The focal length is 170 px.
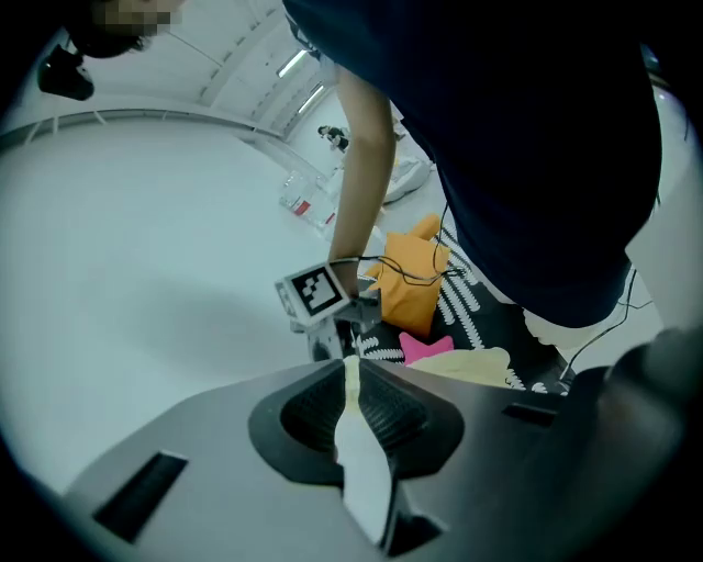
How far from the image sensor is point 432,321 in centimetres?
86.6

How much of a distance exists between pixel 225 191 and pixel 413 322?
1315 mm

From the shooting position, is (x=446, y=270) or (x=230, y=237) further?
(x=446, y=270)

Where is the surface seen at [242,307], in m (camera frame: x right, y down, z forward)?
(-0.363, 0.104, 0.498)

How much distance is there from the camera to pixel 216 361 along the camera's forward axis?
1.115 feet

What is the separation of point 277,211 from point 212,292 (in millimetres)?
838

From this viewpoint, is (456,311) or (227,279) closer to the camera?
(227,279)

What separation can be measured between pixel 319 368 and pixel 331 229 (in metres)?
1.415

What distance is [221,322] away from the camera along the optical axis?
415 millimetres

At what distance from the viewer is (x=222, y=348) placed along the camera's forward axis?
37.3 cm

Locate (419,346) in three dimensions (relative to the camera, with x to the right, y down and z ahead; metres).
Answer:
(0.324, 0.324, 0.711)

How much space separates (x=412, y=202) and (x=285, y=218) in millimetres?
1768

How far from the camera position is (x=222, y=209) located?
0.690 metres

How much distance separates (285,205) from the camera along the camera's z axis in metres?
1.243

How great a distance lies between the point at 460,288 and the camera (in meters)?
0.821

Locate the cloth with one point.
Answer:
[357,461]

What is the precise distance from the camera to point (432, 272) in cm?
88.6

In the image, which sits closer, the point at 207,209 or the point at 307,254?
the point at 207,209
